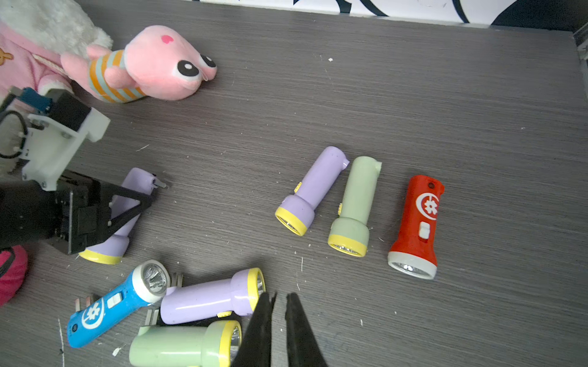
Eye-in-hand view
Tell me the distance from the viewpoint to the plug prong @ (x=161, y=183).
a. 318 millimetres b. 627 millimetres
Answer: a
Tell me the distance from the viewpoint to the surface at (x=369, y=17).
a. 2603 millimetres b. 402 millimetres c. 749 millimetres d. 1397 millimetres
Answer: b
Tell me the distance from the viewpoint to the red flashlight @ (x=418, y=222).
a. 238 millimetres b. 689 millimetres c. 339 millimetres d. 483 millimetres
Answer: a
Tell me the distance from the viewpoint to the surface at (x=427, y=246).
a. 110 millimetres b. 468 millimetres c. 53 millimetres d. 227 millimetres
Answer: d
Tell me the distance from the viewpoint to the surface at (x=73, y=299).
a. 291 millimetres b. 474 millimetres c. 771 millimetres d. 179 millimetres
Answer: a
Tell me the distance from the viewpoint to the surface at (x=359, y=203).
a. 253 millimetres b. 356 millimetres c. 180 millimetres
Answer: a
